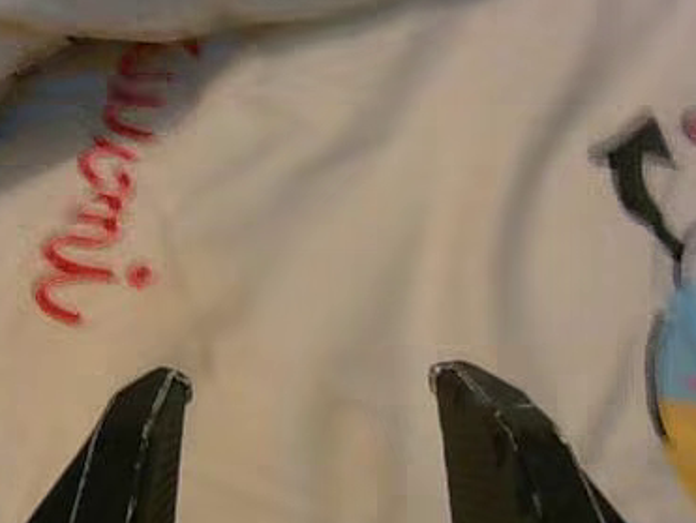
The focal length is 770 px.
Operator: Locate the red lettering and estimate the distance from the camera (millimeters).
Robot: (92, 175), 247 mm
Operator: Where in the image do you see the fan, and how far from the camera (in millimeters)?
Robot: I can't tell, because I don't see any fan.
